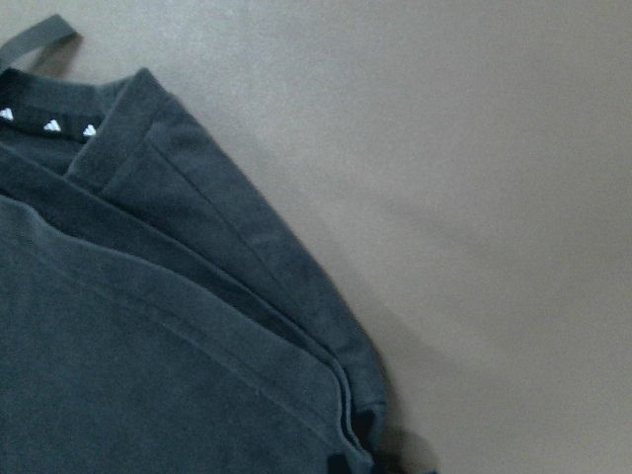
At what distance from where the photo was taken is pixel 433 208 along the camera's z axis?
0.161 meters

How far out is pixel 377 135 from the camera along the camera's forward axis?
166 millimetres

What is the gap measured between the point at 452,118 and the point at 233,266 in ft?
0.308

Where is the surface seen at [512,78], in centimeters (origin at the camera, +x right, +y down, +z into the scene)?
(6.8, -5.5, 15.9)

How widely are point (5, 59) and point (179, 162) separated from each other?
91 millimetres

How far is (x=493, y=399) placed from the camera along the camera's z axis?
15.3 centimetres

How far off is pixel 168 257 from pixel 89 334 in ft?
0.150

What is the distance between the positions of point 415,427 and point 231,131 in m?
0.126

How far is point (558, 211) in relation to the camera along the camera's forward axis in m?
0.153

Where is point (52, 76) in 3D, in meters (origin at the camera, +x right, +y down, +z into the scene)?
(-0.112, -0.067, 0.192)

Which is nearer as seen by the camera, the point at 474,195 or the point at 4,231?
the point at 474,195

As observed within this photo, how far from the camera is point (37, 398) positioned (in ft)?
0.594

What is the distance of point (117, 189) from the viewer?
0.561 ft

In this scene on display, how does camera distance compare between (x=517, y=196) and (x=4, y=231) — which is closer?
(x=517, y=196)

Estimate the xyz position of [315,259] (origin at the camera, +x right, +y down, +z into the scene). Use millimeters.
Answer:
(-1, 9, 167)

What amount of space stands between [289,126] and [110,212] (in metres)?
0.076

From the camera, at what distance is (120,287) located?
17.1cm

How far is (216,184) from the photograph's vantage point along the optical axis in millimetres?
163

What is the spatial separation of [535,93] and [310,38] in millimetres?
83

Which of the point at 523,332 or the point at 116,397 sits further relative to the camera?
the point at 116,397

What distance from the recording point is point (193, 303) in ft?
0.542
